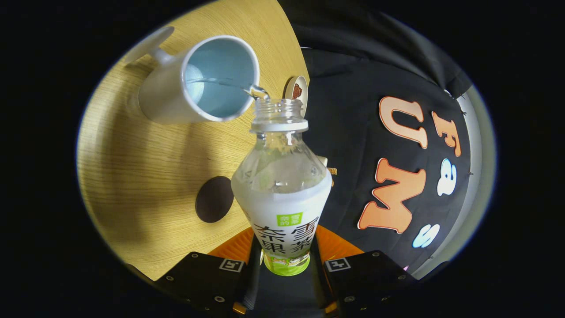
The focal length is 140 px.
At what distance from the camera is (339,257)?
76mm

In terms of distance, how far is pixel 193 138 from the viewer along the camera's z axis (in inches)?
6.36

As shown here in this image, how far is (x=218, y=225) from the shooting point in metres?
0.245

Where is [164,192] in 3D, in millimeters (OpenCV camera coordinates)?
(-154, 41, 131)

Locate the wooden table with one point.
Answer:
[145,176]

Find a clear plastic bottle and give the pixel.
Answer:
(282, 176)

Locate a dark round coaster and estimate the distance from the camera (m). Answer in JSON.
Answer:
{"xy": [214, 198], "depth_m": 0.222}

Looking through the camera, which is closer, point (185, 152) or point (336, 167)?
point (185, 152)

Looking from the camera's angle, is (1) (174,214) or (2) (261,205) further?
(1) (174,214)

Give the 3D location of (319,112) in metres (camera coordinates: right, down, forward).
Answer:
(0.148, -0.272, 0.611)

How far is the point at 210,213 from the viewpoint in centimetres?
21.5

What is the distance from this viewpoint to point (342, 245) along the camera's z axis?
0.092 metres

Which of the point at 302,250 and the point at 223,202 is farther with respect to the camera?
the point at 223,202

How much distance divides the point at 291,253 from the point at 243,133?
9.59 inches

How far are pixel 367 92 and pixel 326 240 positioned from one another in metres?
0.763

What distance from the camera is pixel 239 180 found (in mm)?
75

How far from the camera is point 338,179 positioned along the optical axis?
1.831ft

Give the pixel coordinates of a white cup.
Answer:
(201, 79)

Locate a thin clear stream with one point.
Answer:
(229, 83)

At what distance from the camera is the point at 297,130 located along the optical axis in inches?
2.85

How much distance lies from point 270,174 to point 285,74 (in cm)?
45.2

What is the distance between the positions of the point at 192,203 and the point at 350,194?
0.542 metres
